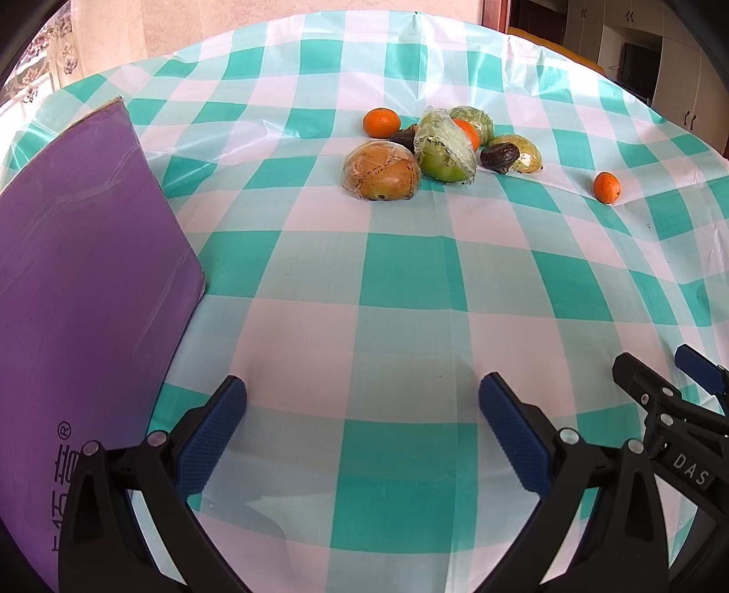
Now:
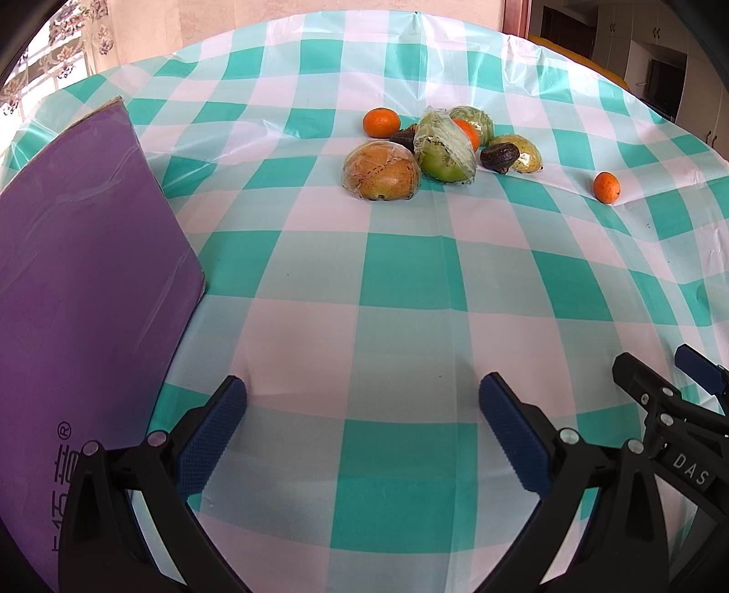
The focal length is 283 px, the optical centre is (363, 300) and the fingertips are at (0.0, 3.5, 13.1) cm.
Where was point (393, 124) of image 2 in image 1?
[393, 124]
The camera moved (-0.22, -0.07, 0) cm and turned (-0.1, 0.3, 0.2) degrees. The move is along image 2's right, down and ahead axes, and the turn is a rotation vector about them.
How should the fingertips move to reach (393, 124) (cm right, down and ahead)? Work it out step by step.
Same point in image 1: (393, 124)
Lens distortion: too large to triangulate
Depth ≈ 26.7 cm
Right of the camera ≈ 3.3 cm
Down from the camera ≈ -19.4 cm
From the fingertips = (right, down, depth) − fingertips = (3.3, -19.4, 26.7) − (0.0, 3.5, 13.1) = (3.3, -22.9, 13.6) cm
Between the fingers? no
